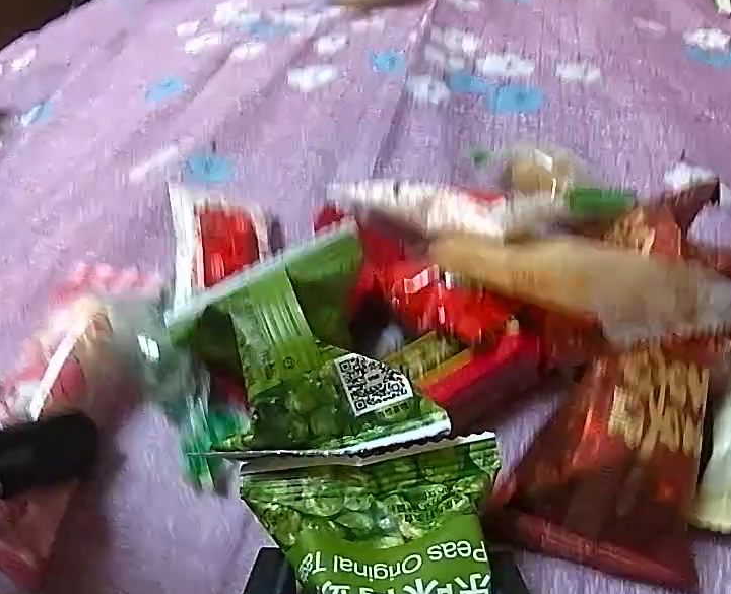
- From this vantage point, how far off is the spot at (442, 573) (cm)?
- 9.9 centimetres
- For the spot at (645, 561) and the spot at (706, 225), which is farther from the camera?
- the spot at (706, 225)
- Quick one: the spot at (12, 168) or the spot at (725, 429), which is farther out from the camera?
- the spot at (12, 168)
- Depth of the spot at (309, 591) from the viewer (cm)?
- 9.9 centimetres
